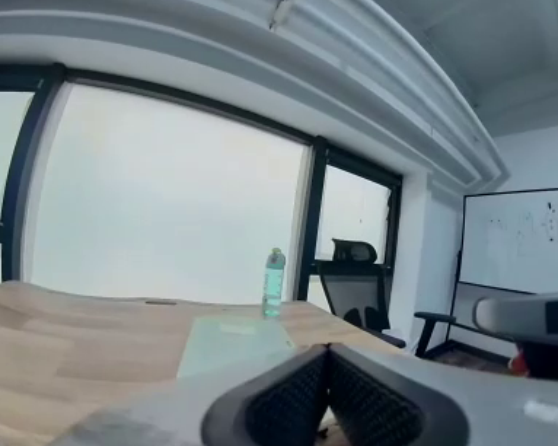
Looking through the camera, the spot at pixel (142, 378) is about 0.36 m away.
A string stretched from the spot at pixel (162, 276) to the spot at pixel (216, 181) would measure 0.60 m.
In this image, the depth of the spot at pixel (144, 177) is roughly 1.11 m.
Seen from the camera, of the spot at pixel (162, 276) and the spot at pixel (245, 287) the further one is the spot at pixel (245, 287).
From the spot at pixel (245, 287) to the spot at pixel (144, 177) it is 0.84 m.
